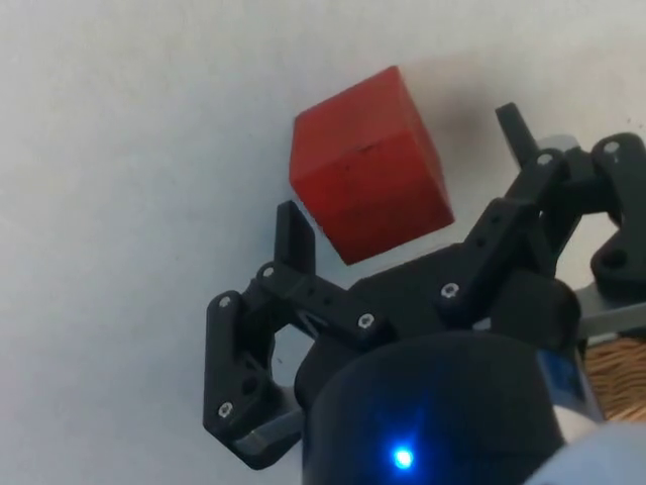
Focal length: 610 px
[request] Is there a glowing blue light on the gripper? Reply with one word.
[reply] Yes
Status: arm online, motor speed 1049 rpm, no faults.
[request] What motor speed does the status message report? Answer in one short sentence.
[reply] The motor speed is 1049 rpm.
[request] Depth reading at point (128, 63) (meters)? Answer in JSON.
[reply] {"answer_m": 0.251}
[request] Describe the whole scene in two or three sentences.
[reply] A black two-fingered gripper with a glowing blue light is open over a pale surface. A red block sits just in front of its fingers. Part of a brown woven object shows at the right edge.
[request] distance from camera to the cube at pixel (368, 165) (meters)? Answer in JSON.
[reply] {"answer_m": 0.222}
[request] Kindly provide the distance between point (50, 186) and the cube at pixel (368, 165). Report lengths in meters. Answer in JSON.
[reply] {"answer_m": 0.162}
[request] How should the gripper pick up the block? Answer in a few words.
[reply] Grip it by two opposite sides.
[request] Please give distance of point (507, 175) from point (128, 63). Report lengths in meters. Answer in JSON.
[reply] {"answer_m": 0.172}
